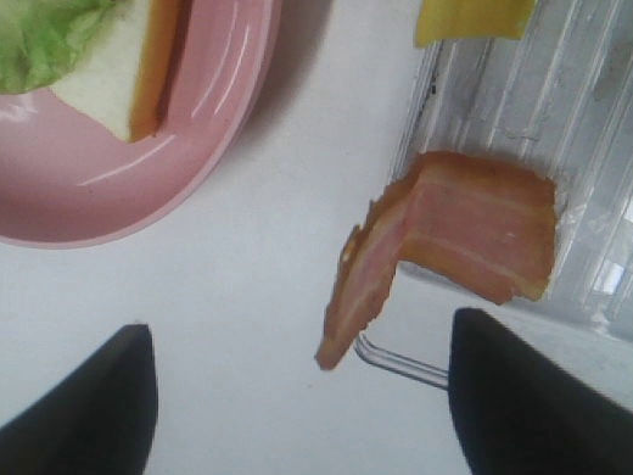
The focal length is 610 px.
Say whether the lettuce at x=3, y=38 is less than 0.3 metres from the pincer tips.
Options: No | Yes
Yes
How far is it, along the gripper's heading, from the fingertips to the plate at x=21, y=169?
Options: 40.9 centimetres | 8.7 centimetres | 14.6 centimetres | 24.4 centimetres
14.6 centimetres
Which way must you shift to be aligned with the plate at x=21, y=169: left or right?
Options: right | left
left
